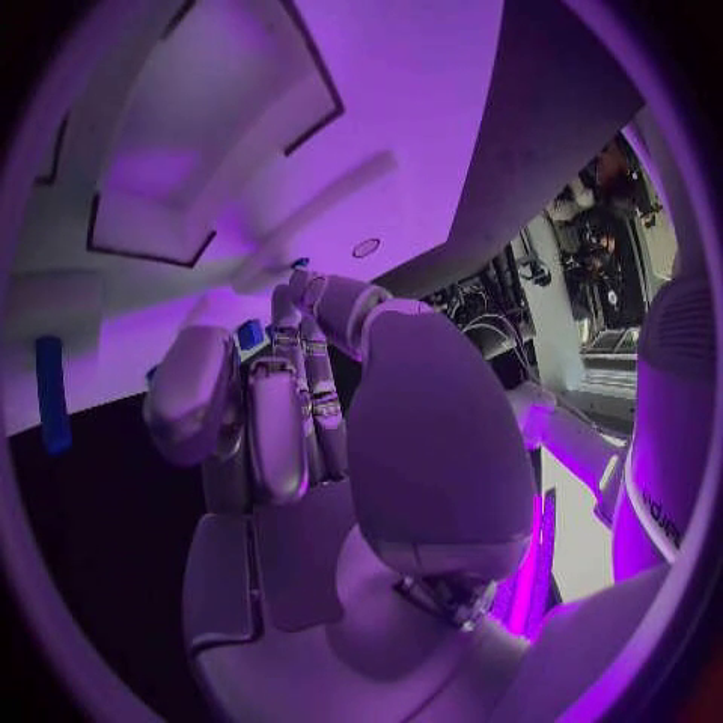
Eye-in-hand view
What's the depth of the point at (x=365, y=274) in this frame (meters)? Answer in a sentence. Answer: The point at (x=365, y=274) has a depth from the camera of 0.204m.
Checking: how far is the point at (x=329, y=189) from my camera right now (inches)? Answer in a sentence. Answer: From the lens, the point at (x=329, y=189) is about 3.2in away.
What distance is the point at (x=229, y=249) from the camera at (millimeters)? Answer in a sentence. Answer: Relative to the camera, the point at (x=229, y=249) sits at a depth of 86mm.
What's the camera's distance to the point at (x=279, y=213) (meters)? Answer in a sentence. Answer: The estimated depth of the point at (x=279, y=213) from the camera is 0.082m.
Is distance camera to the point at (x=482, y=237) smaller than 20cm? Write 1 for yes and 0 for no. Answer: 0
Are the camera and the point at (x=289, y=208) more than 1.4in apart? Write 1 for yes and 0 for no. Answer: 1
